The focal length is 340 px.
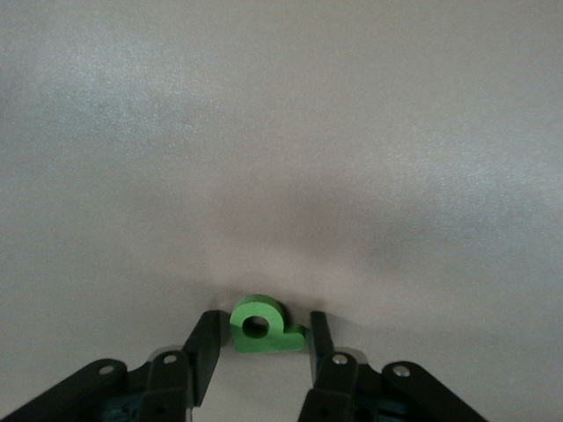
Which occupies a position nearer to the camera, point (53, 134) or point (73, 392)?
point (73, 392)

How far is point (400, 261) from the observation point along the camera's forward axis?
0.146m

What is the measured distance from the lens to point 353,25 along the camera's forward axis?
132mm

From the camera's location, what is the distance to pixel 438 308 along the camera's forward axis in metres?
0.149

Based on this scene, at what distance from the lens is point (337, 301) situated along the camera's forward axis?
0.150 metres

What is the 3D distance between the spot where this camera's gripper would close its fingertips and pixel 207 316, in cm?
3.2

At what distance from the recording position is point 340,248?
146mm

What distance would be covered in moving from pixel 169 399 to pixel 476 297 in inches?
5.08

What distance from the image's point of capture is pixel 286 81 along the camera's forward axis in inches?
5.35

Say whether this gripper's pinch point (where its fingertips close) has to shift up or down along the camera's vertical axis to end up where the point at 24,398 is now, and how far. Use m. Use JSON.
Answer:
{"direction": "down", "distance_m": 0.026}

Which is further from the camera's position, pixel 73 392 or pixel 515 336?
pixel 515 336

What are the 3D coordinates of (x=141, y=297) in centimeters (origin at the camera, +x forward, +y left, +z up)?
(15.3, 6.4, -3.7)

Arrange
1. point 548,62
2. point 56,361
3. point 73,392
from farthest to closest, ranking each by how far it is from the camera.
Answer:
point 56,361 > point 548,62 > point 73,392

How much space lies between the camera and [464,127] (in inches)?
5.37

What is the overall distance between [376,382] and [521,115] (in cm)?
11.7

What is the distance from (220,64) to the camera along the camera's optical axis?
13.5cm

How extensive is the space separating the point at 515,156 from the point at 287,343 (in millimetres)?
123

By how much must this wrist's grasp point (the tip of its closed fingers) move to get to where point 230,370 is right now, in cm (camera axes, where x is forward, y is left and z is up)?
(-0.7, 1.4, -1.0)

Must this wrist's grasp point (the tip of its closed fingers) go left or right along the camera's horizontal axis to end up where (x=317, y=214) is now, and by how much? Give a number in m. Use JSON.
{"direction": "right", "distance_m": 0.024}

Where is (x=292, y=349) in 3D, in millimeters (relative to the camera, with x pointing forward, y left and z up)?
(148, -4, -59)

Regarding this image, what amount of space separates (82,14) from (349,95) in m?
0.111

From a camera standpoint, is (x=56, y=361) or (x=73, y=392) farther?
(x=56, y=361)

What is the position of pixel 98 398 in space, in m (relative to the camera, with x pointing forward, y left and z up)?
(0.100, 0.055, -0.054)

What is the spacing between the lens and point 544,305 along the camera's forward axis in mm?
147

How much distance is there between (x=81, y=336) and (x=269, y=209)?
10.6 cm

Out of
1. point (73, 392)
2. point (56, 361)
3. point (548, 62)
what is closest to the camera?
point (73, 392)
